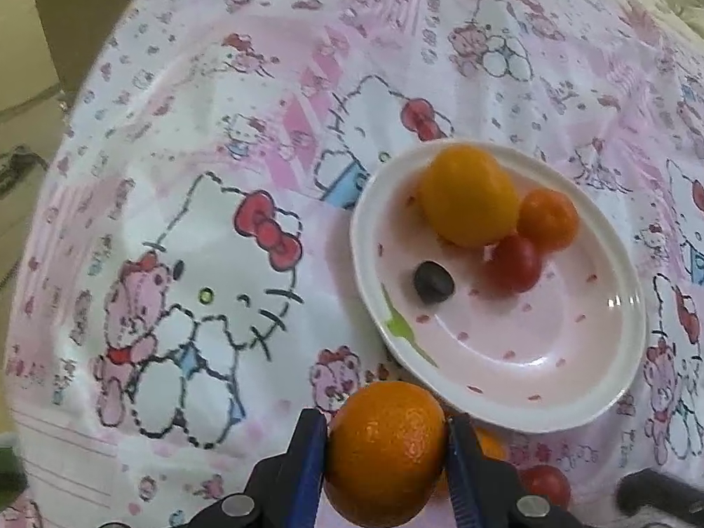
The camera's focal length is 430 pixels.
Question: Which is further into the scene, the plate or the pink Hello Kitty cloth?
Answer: pink Hello Kitty cloth

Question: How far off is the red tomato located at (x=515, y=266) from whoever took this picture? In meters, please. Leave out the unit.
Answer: 0.248

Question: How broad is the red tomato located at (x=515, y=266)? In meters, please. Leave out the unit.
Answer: 0.033

